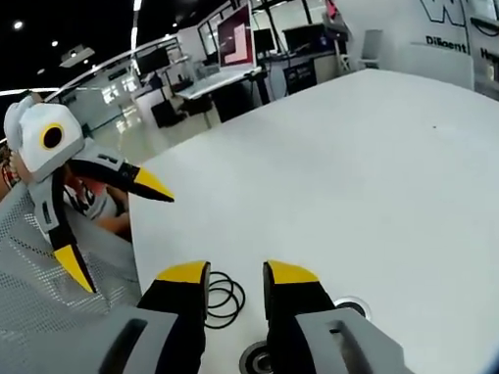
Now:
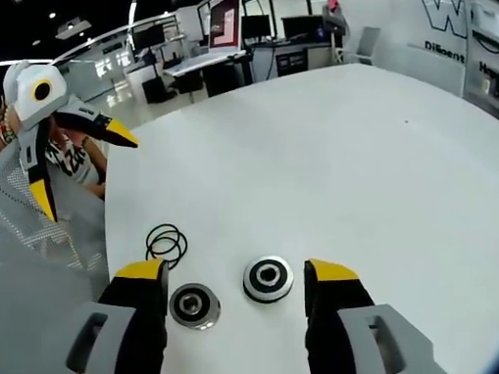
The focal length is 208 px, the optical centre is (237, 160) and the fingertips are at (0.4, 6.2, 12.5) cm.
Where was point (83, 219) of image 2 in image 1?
[106, 262]
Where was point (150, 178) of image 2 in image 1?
[182, 216]
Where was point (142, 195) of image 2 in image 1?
[173, 234]
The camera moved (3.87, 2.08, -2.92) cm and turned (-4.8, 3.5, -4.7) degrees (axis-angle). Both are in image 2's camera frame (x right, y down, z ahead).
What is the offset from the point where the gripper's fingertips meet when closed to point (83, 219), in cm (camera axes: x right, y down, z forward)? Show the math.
Same point in image 1: (106, 262)
Lens distortion: too large to triangulate
Depth by eye ≈ 23.5 cm
Right of the camera ≈ -22.6 cm
Down from the camera ≈ 8.7 cm
From the fingertips = (right, down, depth) − fingertips = (-22.6, 8.7, 23.5) − (0.4, 6.2, 12.5) = (-23.0, 2.5, 11.0) cm
If I closed now, would that point be between the fingertips? no
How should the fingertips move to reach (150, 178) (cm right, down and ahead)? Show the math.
Same point in image 1: (182, 216)
Lens distortion: too large to triangulate
Depth by eye ≈ 32.2 cm
Right of the camera ≈ -14.4 cm
Down from the camera ≈ 3.0 cm
From the fingertips = (right, down, depth) − fingertips = (-14.4, 3.0, 32.2) − (0.4, 6.2, 12.5) = (-14.8, -3.2, 19.7) cm
If I closed now, would that point be between the fingertips? no
